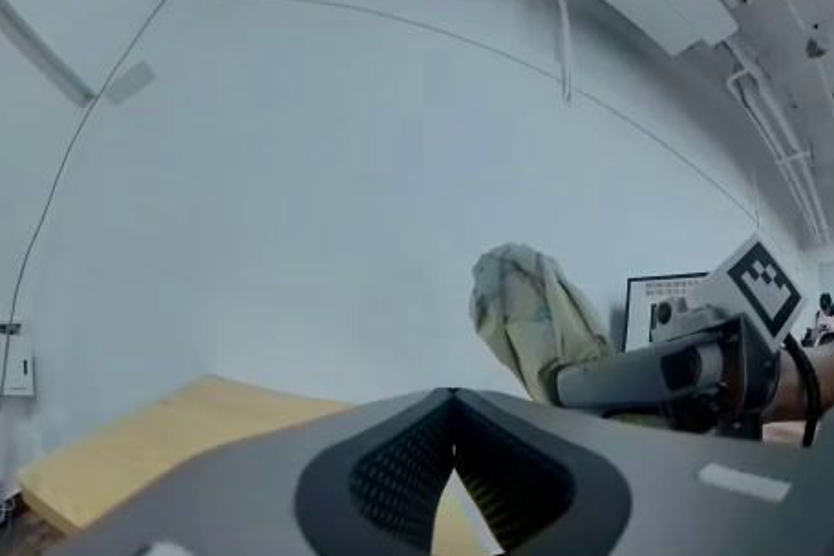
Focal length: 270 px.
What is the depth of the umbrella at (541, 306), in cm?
19.0
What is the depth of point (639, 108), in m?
1.313
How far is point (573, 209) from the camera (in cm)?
100.9
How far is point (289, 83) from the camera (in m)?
0.765
